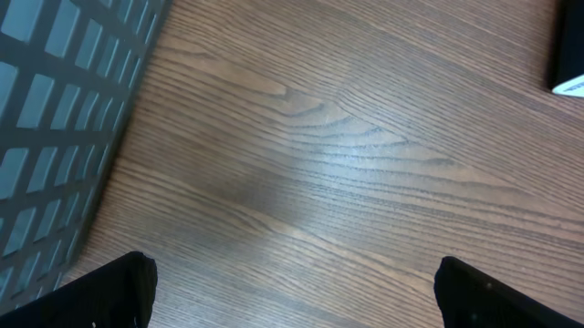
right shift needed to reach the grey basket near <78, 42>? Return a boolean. False
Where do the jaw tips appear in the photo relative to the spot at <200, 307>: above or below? The jaw tips appear above the spot at <200, 307> in the photo.
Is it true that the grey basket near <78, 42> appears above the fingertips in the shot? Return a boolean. True.
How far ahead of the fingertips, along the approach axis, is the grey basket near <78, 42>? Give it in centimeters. 9.1 centimeters more.
